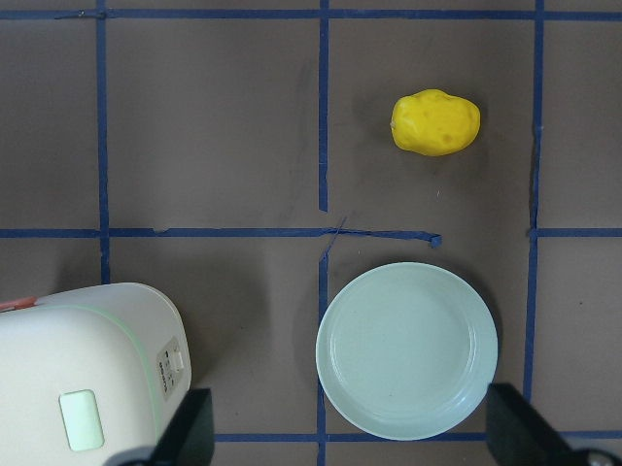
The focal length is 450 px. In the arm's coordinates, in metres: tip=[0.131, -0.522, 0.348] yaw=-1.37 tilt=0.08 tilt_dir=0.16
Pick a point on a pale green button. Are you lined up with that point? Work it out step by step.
Pale green button: at (79, 405)
Going straight down, the gripper lands at: (324, 281)
Offset right in the picture ≈ -0.185 m
Offset up in the picture ≈ -0.067 m
Picture right, in the arm's axes = (cos(yaw), sin(yaw)) = (cos(-1.37), sin(-1.37)) = (0.199, -0.980)
Picture up, in the arm's axes = (-sin(yaw), cos(yaw)) = (0.980, 0.199)
Move = offset right * picture right + offset up * picture up = -0.185 * (0.199, -0.980) + (-0.067) * (0.980, 0.199) = (-0.102, 0.168) m
New position = tip + move = (0.131, -0.522) + (-0.102, 0.168) = (0.029, -0.354) m
Distance to move = sqrt((-0.102)^2 + 0.168^2) = 0.197 m
Lined up (within 0.02 m)? 0.197 >= 0.02, so no
